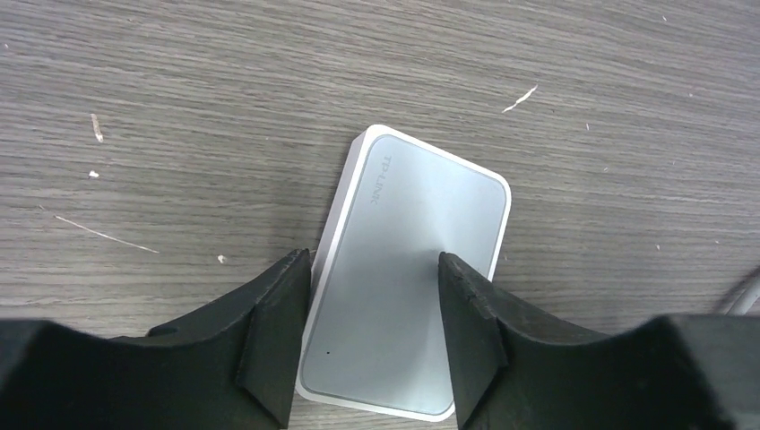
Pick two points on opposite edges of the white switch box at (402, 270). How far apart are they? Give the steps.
Actual size ≈ 10.3 cm
Endpoints: (362, 409), (438, 148)
Size in the image = √((438 - 362)² + (409 - 148)²) = 272 px
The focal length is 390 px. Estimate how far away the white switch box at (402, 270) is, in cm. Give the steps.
Depth = focal length × actual size / size in the image = 390 × 10.3 / 272 = 14.8 cm
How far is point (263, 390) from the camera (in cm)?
9.0
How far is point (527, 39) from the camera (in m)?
0.197
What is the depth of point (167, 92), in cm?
15.2
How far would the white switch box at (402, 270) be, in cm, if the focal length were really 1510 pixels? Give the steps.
Depth = focal length × actual size / size in the image = 1510 × 10.3 / 272 = 57.2 cm
